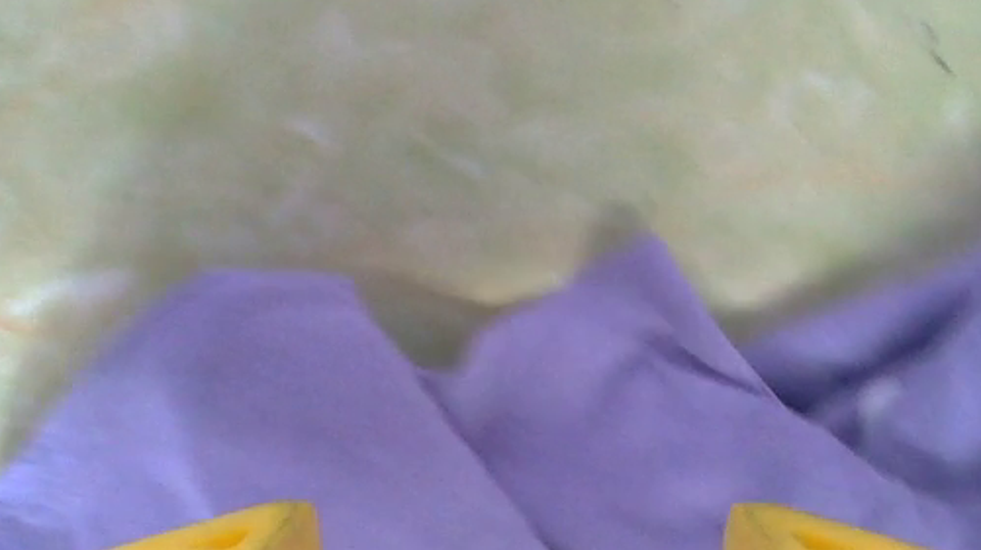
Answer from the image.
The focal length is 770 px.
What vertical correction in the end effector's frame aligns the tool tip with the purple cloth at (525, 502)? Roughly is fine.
6 cm down
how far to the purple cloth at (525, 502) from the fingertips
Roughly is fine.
roughly 8 cm
